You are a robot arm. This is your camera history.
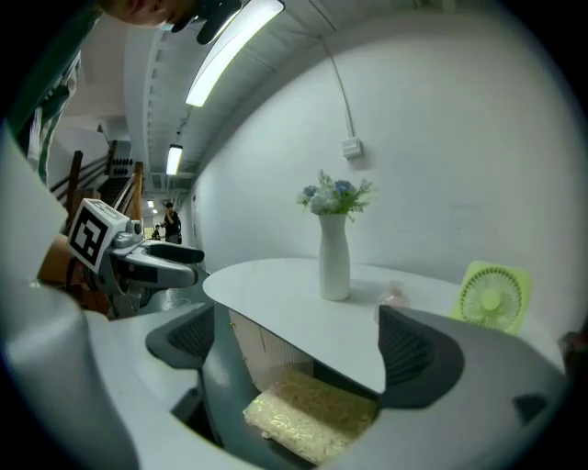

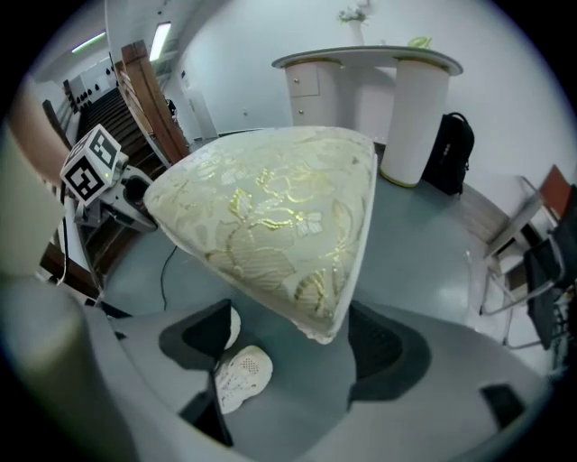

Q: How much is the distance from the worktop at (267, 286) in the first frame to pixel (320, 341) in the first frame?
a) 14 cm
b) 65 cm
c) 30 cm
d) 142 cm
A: c
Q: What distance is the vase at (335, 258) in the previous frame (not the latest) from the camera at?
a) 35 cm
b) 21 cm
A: a
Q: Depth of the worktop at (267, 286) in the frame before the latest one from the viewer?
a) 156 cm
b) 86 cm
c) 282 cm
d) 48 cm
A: d
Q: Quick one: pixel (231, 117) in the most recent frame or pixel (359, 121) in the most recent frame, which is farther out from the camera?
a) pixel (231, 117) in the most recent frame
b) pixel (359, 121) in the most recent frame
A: a
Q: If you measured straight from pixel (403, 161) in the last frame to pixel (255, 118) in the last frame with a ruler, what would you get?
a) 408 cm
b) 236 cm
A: b
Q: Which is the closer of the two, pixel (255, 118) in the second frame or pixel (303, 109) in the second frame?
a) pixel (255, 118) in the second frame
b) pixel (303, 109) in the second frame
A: b
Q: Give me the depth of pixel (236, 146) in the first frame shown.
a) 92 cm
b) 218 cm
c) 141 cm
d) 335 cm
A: c
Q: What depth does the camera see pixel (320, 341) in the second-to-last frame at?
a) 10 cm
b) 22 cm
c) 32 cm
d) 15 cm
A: b
